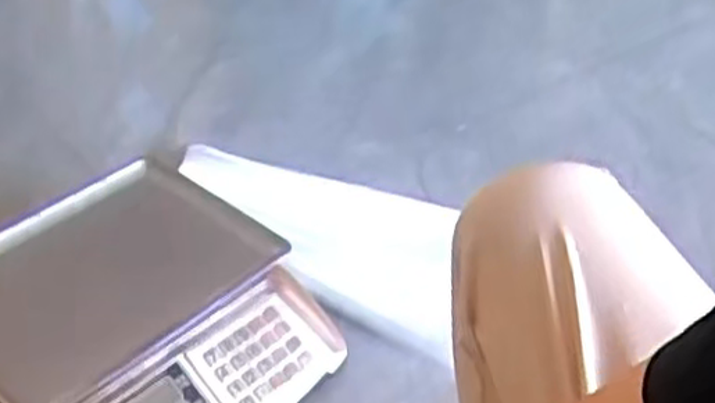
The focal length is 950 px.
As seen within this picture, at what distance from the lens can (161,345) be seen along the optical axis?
927 millimetres

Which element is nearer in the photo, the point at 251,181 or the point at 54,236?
the point at 54,236

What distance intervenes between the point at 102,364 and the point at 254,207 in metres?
0.306

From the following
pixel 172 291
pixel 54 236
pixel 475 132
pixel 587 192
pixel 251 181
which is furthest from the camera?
pixel 475 132

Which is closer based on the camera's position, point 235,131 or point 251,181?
point 251,181

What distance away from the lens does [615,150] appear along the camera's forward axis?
135.8 cm

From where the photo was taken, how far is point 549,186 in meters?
0.564

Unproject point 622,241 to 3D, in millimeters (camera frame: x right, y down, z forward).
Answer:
(152, 23, 551)

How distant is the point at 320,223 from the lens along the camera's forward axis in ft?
4.089

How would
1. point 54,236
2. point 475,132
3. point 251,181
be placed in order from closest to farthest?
point 54,236
point 251,181
point 475,132

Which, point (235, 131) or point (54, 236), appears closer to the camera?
point (54, 236)

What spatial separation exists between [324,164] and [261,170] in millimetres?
201

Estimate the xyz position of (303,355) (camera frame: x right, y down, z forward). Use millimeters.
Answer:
(-57, 161, 985)

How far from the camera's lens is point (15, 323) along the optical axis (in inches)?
37.93

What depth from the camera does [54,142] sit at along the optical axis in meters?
1.442

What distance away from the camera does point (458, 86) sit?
153.6 centimetres

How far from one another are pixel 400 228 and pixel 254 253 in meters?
0.242

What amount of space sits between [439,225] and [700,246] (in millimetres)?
337

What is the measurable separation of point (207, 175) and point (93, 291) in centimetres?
28.5

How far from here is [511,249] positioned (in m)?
0.556

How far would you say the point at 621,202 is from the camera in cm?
56.9

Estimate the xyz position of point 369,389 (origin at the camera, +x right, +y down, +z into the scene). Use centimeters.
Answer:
(1.3, 20.0, 100.4)

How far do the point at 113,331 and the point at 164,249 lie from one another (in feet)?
0.352
